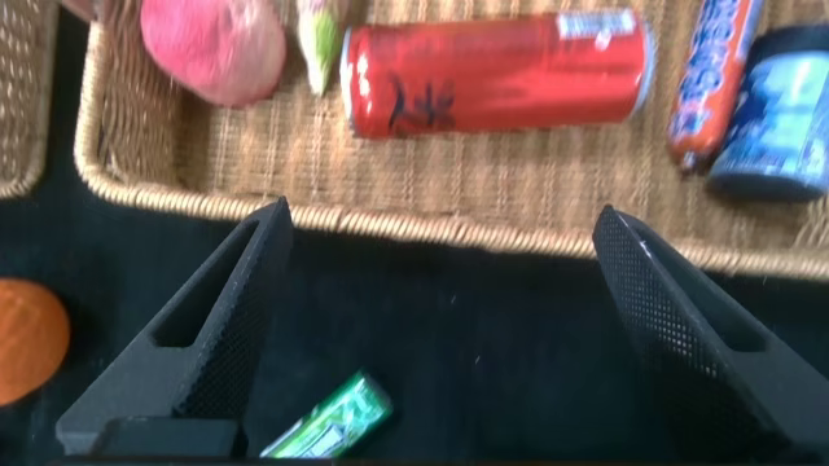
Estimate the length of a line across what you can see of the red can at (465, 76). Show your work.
Physical size ≈ 14.7 cm
Opposite edges: (345, 84), (646, 64)
Size in pixels = √((646 - 345)² + (84 - 64)²) = 302 px
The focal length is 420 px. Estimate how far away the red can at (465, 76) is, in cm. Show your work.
Distance = focal length × physical size / size in pixels = 420 × 14.7 / 302 = 20.4 cm
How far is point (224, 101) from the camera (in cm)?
23.1
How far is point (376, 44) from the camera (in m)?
0.209
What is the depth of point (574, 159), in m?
0.256
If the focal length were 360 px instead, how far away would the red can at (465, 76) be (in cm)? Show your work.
Distance = focal length × physical size / size in pixels = 360 × 14.7 / 302 = 17.5 cm
